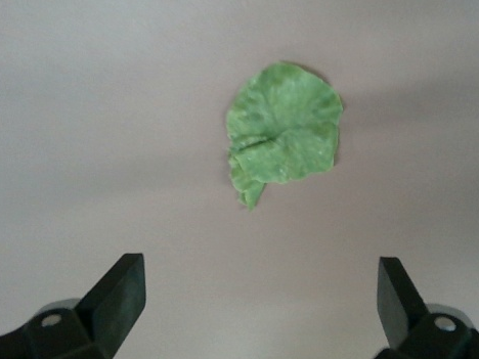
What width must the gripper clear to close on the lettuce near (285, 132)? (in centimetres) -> around 11.7 cm
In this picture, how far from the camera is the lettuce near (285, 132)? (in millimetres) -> around 364 mm
